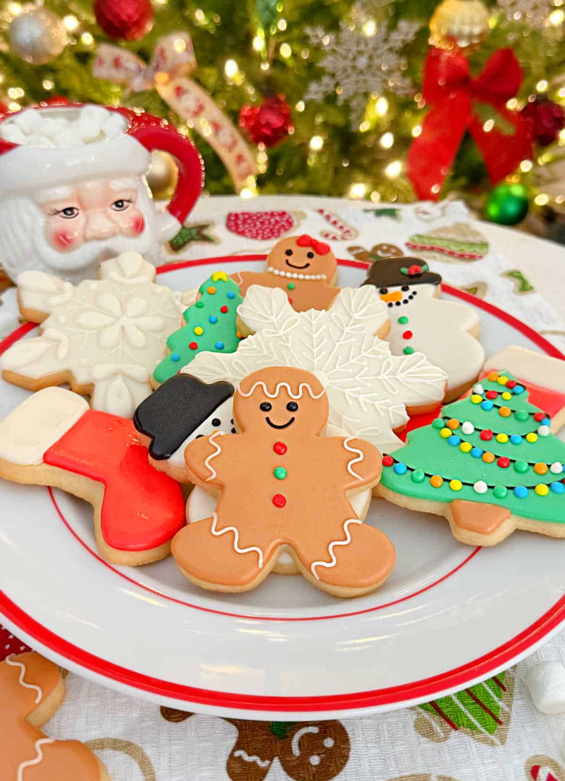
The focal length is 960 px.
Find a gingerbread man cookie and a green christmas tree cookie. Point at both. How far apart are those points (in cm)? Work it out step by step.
Gingerbread man cookie: pixel (282, 494), depth ≈ 35.2 cm
Green christmas tree cookie: pixel (204, 326), depth ≈ 42.7 cm
Offset in the image plane ≈ 7.5 cm
Depth offset = 42.7 − 35.2 = 7.5 cm
Straight-line distance = √(offset in the image plane² + depth offset²) = √(7.5² + 7.5²) = 10.6 cm
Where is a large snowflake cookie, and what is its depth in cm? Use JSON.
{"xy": [333, 360], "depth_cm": 40.3}
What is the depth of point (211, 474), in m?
0.353
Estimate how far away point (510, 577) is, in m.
0.342
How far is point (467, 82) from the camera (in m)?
0.598
